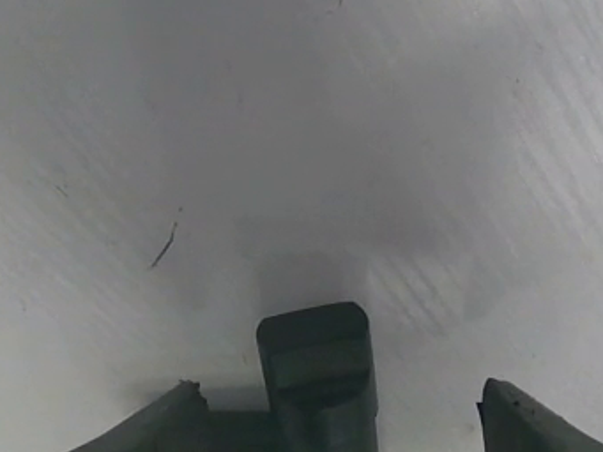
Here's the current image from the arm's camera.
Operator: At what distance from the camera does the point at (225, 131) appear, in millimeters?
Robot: 154 mm
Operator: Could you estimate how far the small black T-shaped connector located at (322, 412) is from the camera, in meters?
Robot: 0.15 m
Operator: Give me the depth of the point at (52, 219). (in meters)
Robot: 0.17 m
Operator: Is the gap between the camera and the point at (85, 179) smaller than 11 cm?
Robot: nope
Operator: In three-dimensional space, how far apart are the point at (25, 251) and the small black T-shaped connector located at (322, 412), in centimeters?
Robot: 8 cm
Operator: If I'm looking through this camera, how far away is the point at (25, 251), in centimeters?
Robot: 17 cm
